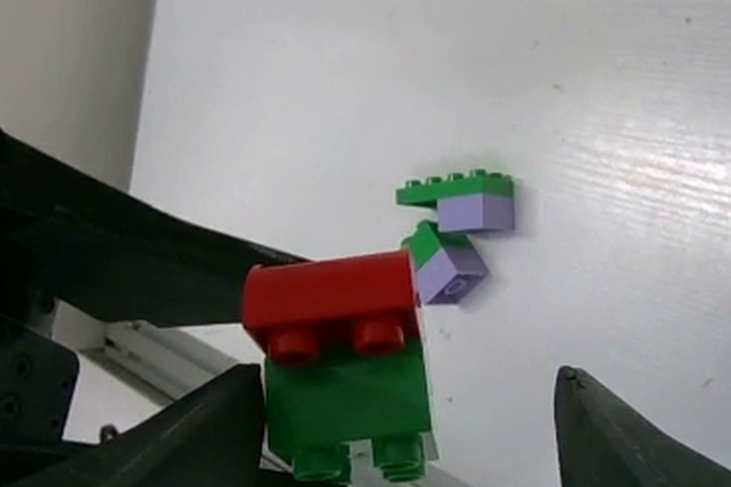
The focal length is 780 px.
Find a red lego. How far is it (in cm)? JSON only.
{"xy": [310, 307], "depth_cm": 14.6}
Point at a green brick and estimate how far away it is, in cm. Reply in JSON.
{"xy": [461, 183], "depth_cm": 44.0}
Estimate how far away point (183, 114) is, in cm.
66.8
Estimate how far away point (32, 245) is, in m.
0.17
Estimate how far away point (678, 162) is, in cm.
39.2
